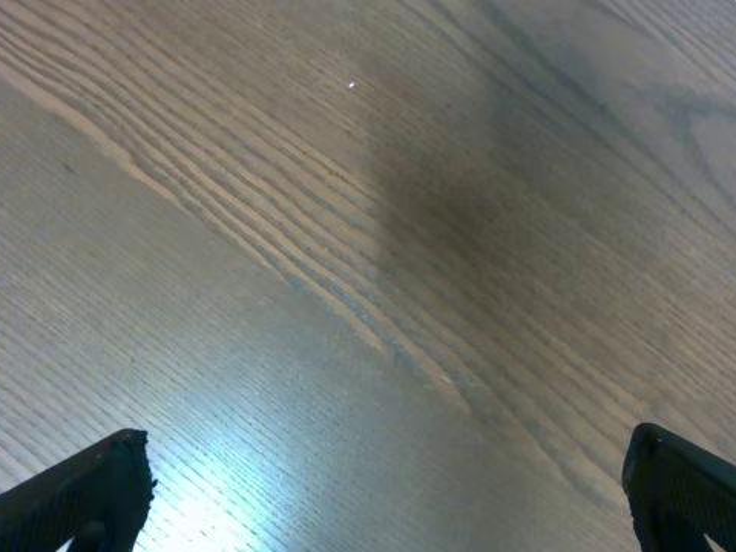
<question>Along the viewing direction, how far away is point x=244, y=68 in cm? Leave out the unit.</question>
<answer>32.4</answer>
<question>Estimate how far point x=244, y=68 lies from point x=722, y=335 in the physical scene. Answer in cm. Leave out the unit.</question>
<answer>35.9</answer>
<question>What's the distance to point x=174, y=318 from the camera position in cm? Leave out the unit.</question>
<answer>30.1</answer>
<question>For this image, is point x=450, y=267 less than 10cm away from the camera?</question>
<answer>No.</answer>
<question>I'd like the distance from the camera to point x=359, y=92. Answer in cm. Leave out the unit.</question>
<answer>32.6</answer>
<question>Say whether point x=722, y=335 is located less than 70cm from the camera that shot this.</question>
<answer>Yes.</answer>
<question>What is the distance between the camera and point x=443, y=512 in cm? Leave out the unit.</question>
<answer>29.5</answer>
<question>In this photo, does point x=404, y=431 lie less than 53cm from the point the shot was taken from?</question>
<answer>Yes.</answer>
